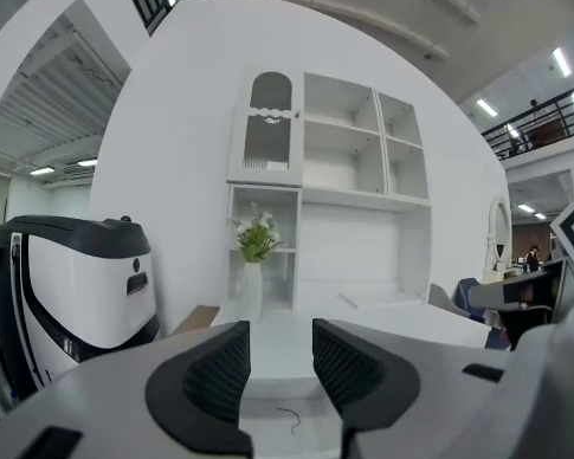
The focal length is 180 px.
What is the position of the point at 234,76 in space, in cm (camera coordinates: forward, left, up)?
(93.6, 32.8, 99.5)

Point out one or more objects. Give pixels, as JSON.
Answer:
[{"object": "drawer", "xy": [288, 427]}]

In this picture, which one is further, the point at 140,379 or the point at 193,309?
the point at 193,309

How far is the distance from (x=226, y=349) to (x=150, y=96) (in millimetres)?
1527

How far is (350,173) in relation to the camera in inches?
38.89

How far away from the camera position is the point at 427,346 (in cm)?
6.1

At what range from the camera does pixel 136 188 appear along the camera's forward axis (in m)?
0.834

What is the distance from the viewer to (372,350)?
2.61 inches

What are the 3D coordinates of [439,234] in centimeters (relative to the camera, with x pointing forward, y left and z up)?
(105.7, -108.5, -2.8)

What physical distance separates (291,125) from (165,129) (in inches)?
30.72

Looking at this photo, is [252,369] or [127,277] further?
[127,277]

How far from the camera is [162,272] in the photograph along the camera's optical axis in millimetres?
830

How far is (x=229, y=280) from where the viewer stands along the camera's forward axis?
631mm

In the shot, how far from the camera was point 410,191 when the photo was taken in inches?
35.93

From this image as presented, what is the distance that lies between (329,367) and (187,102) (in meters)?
1.347

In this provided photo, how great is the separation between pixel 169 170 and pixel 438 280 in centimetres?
187.4

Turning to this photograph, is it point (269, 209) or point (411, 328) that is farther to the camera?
point (269, 209)

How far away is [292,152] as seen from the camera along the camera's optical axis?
0.686 meters
